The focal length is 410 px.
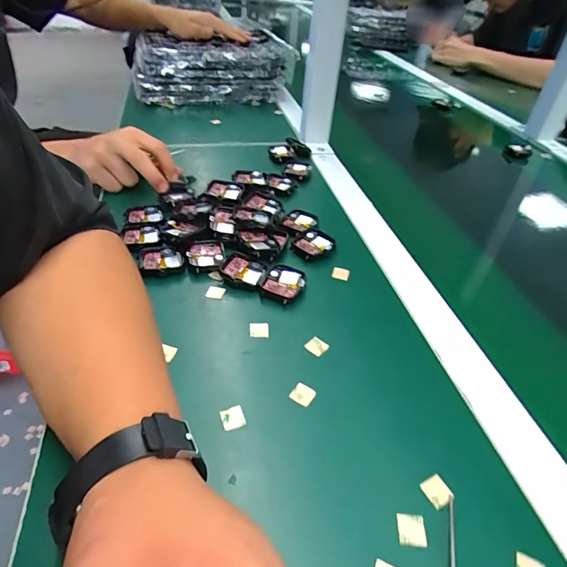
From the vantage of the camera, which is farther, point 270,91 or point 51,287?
point 270,91

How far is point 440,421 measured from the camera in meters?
0.291

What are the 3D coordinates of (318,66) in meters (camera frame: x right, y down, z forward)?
(0.063, -0.389, 0.729)

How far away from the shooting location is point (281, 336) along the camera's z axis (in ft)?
1.144

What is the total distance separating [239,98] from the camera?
32.55 inches

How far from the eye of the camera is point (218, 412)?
289 millimetres

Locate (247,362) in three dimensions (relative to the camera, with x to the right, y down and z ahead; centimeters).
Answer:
(-2.9, 6.4, 33.0)

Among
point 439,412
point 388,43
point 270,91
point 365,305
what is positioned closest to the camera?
point 439,412

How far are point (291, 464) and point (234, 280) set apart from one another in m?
0.181

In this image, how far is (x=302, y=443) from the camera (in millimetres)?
277

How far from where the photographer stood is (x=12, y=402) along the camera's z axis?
1.066m

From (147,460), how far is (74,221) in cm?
18.5

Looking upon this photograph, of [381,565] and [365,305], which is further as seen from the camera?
[365,305]

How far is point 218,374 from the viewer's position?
322mm

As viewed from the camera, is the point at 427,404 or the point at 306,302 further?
the point at 306,302

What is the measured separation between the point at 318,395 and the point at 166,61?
68.8cm

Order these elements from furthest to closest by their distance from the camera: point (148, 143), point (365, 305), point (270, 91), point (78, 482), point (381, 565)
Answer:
point (270, 91), point (148, 143), point (365, 305), point (381, 565), point (78, 482)

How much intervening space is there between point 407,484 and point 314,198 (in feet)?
1.232

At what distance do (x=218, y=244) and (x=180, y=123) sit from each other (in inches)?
19.16

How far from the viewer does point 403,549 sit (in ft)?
0.752

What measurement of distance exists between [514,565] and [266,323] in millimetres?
230

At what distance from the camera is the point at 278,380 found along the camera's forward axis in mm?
315

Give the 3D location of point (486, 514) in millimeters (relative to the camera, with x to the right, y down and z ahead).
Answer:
(123, 139, 246)
